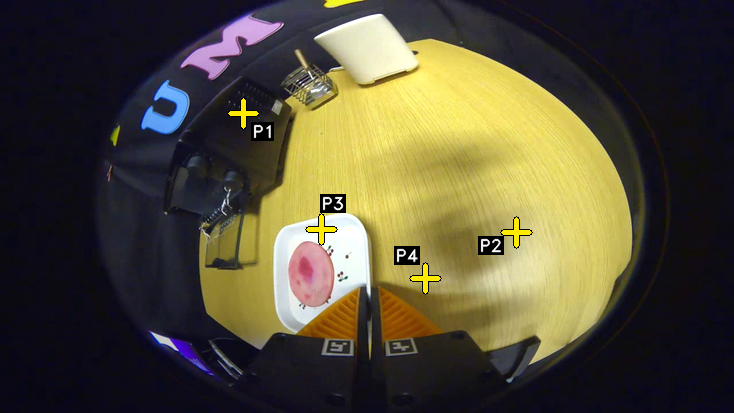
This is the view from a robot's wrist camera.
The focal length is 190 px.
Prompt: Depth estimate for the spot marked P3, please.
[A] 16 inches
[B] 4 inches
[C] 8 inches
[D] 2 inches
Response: C

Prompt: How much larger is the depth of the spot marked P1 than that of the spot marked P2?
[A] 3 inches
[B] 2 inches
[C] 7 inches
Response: A

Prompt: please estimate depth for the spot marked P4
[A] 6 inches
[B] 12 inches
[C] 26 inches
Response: A

